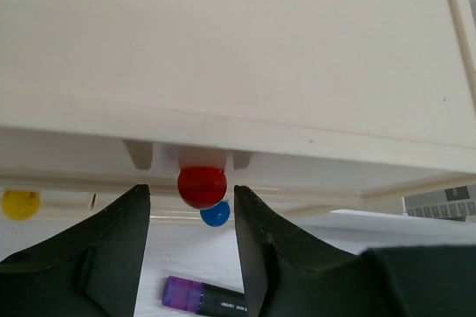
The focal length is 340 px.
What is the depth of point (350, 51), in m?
0.12
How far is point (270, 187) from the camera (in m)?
0.16
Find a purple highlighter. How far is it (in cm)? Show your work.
Position in the image: (191, 296)
Endpoints: (203, 315), (210, 284)
Size in pixels = sqrt((210 - 203)**2 + (315 - 284)**2) = 32 px
Actual size ~ 2.7 cm
Depth = focal length * actual size / size in pixels = 340 * 2.7 / 32 = 28.7 cm
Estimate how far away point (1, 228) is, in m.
0.28
